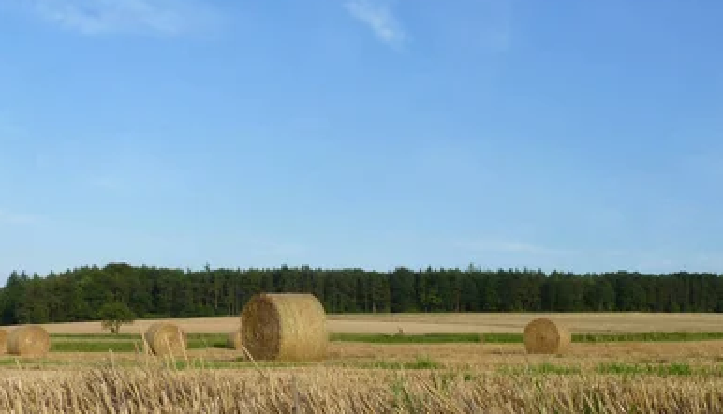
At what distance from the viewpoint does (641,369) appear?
53.2ft

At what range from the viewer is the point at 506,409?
570 cm

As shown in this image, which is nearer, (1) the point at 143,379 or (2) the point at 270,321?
(1) the point at 143,379

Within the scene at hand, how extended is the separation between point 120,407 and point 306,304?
1991 cm

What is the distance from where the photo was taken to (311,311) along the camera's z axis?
25.9 meters

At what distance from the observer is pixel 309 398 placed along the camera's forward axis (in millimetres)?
6285

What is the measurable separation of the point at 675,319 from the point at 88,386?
5468 cm

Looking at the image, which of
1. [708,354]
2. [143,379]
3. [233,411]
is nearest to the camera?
[233,411]

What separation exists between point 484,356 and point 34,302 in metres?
53.9

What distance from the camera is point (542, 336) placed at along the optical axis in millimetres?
31682

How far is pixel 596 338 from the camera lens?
131ft

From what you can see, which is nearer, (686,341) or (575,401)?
(575,401)

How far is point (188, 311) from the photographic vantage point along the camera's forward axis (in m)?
76.6

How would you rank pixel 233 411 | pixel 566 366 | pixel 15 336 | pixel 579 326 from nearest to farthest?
pixel 233 411 → pixel 566 366 → pixel 15 336 → pixel 579 326

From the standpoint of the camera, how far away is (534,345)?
104 ft

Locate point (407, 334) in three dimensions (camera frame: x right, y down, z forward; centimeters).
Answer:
(195, 543, 4444)

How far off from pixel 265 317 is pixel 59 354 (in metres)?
9.82

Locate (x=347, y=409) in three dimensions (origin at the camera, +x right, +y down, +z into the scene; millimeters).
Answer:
(-83, 1179, 6060)

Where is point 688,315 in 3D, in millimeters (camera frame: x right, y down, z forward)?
(19132, 6377, 61844)

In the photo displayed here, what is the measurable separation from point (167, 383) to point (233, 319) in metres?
52.7

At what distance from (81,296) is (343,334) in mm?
32160

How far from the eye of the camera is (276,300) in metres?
25.5

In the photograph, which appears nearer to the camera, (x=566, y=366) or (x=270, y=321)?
(x=566, y=366)
